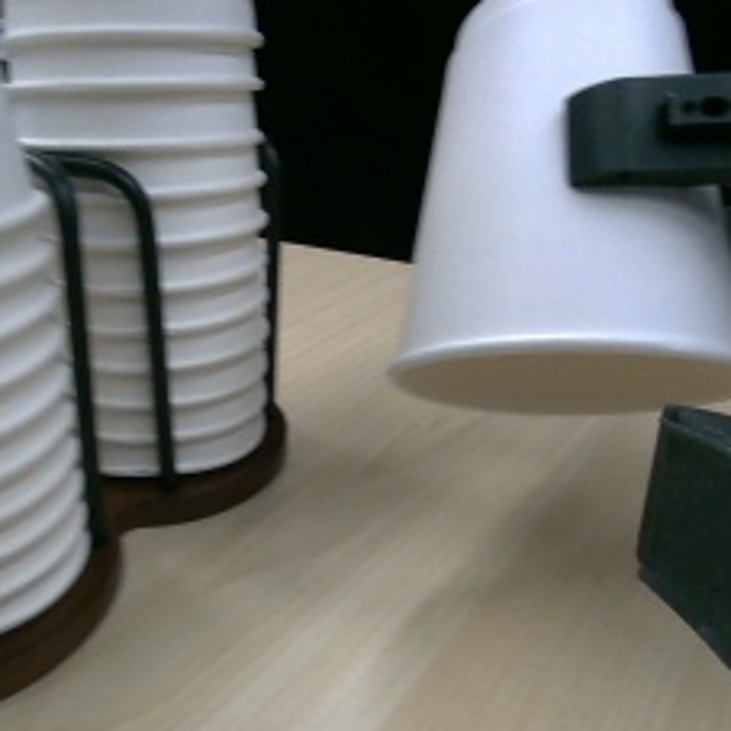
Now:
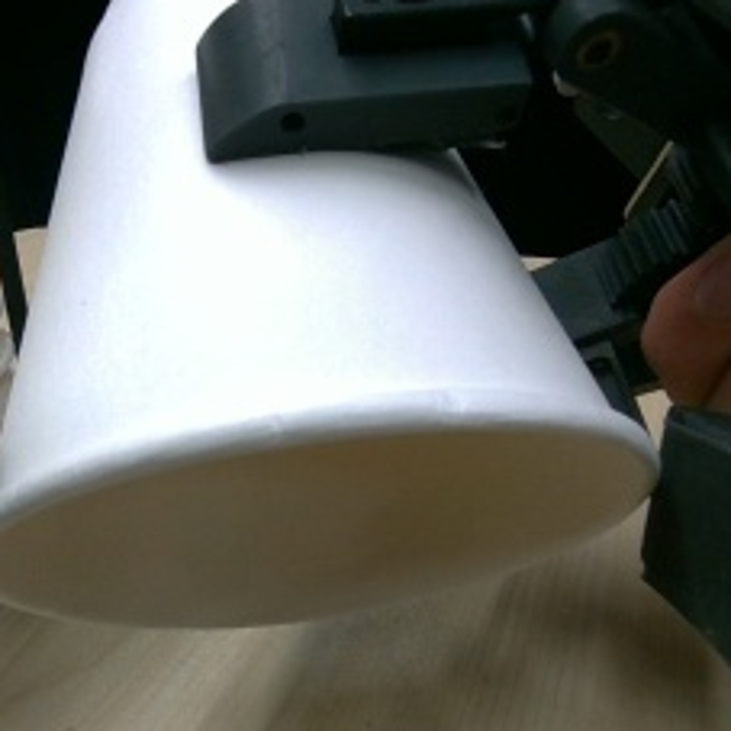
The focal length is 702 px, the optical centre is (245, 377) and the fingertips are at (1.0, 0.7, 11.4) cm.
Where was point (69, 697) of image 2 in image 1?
[299, 570]
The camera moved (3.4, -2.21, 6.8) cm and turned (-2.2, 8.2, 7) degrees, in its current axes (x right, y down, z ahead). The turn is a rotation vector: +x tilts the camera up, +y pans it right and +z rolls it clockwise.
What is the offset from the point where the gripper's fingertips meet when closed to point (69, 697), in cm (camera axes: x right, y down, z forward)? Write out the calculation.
Same point in image 1: (299, 570)
Lens distortion: small
Corrected for the turn = (299, 570) rotated by (2.2, -8.2, -7) degrees = (220, 539)
Disparity in y = 539 - 697 = -158 px
Pixels from centre = 539 - 377 = 162 px
Depth = (focal length * move down - pixels from centre * move ahead) / disparity = (702 * (-2.21) - 162 * 6.8) / (-158) = (-1551.42 - 1101.6) / (-158) = -2653.02 / (-158) = 16.8 cm
Right of the camera = (x - centre x) * depth / focal length = (69 - 245) * 16.8 / 702 = -4.2 cm
Down from the camera = (y - centre y) * depth / focal length = (697 - 377) * 16.8 / 702 = 7.7 cm
From the fingertips = (right, down, depth) - fingertips = (-4.2, 7.7, 16.8) - (1.0, 0.7, 11.4) = (-5.2, 7.0, 5.4) cm
Between the fingers? no
